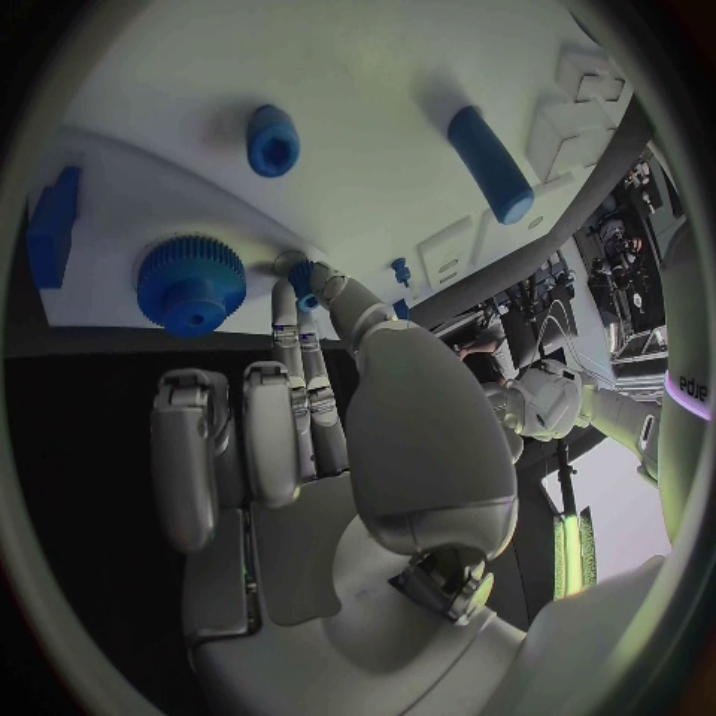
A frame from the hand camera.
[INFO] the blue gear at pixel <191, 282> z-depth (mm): 76
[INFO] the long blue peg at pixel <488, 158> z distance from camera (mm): 47
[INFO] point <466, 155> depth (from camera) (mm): 53
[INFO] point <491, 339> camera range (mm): 1647
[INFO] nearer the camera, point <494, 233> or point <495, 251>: point <494, 233>
